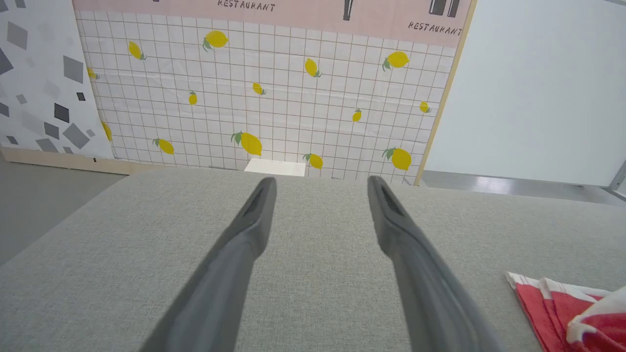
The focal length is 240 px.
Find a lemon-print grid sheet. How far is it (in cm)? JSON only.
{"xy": [179, 96], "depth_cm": 85.0}
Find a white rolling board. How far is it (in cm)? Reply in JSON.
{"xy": [533, 122], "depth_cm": 104.2}
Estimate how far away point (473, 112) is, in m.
1.031
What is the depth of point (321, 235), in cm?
29.4
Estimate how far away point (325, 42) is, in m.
0.764
